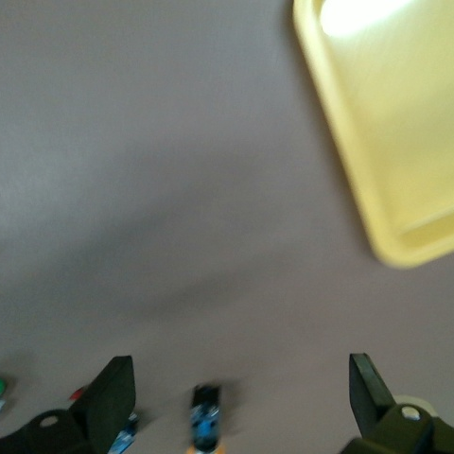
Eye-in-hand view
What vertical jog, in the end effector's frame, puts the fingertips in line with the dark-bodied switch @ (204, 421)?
6.5 inches down.
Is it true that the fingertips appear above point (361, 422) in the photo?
Yes.
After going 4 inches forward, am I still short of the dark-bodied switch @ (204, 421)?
Yes.
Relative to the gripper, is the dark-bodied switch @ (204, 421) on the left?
Yes.
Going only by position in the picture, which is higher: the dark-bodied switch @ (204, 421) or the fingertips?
The fingertips.
